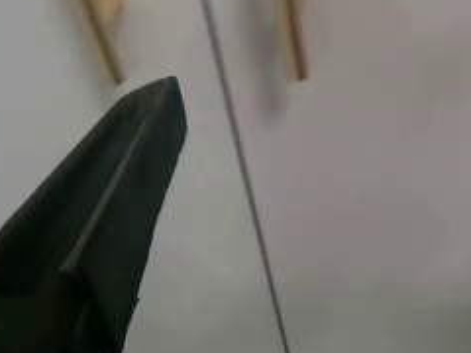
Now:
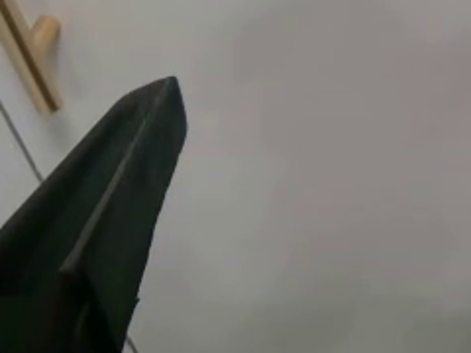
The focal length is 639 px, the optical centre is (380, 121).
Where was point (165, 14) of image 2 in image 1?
out of view
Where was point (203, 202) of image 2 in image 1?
[407, 170]
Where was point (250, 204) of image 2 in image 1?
[450, 172]
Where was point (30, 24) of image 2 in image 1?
out of view
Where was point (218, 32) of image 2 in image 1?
out of view
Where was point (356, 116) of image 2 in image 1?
out of view
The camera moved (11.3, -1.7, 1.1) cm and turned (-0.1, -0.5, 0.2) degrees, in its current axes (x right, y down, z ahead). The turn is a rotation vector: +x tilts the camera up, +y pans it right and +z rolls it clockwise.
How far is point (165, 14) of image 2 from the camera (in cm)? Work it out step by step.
Same point in image 1: out of view, so can't triangulate
Estimated depth ≈ 26.0 cm
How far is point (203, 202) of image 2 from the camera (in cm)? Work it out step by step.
Same point in image 1: (407, 170)
Lens distortion: small
Corrected for the turn = (407, 170) rotated by (0.1, 0.5, -0.2) degrees = (413, 169)
Shift in x = 413 - 203 = 210 px
Pixels from centre = 413 - 380 = 33 px
Depth = (focal length * move right - pixels from centre * move ahead) / shift = (639 * 11.3 - 33 * 1.1) / 210 = (7220.7 - 36.3) / 210 = 7184.4 / 210 = 34.2 cm
